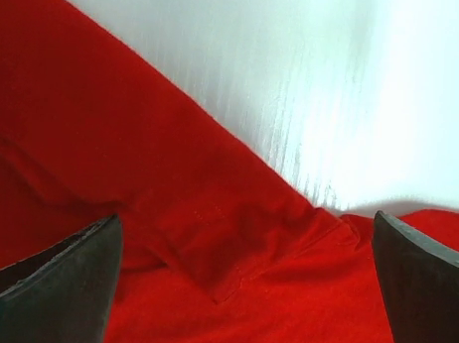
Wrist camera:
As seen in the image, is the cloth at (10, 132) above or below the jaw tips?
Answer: above
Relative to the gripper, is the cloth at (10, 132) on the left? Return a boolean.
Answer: true
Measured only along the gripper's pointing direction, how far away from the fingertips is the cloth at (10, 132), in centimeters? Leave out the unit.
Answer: 1.1
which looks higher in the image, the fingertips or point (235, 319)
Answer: the fingertips
